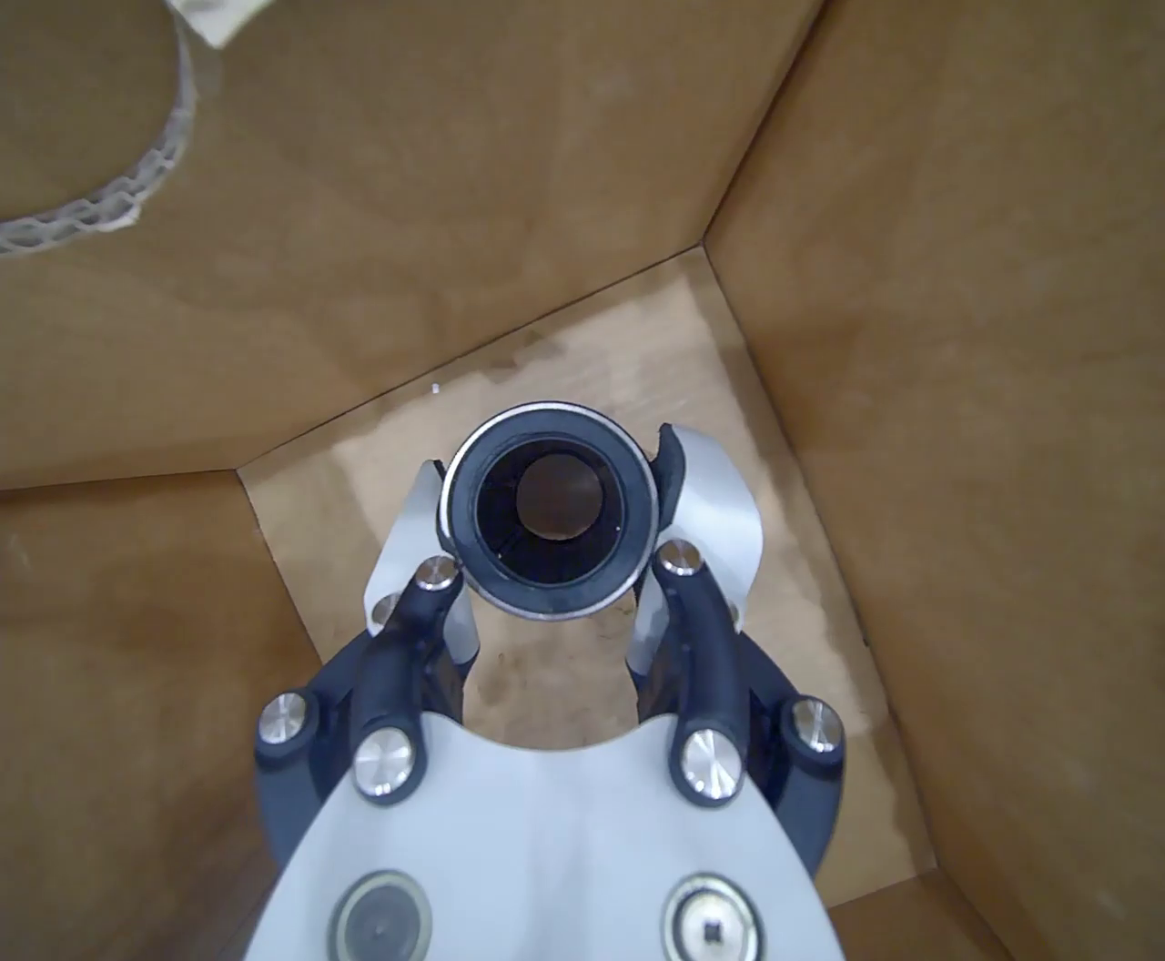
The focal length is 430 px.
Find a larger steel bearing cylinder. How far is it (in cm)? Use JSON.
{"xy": [548, 515], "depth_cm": 14.0}
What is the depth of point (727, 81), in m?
0.08
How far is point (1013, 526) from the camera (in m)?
0.08
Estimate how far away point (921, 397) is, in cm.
8.8
